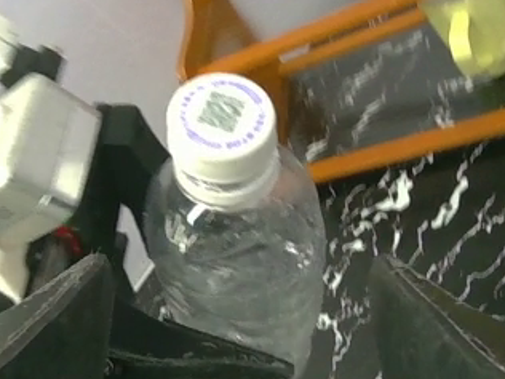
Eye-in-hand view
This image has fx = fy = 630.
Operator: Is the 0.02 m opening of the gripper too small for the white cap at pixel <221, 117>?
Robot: Yes
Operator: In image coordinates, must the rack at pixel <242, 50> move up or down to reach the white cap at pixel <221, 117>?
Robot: Down
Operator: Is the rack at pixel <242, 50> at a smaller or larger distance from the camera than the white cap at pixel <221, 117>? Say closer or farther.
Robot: Farther
